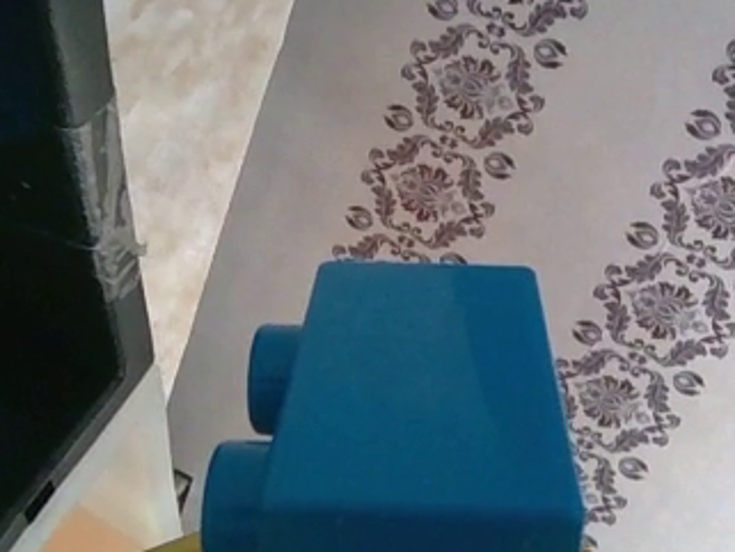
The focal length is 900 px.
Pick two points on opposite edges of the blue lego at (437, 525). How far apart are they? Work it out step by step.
Actual size ~ 2.6 cm
Opposite edges: (202, 525), (582, 525)
Size in the image = 582 - 202 = 380 px
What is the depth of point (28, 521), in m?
0.157
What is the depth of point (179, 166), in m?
0.344
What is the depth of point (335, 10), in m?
0.440
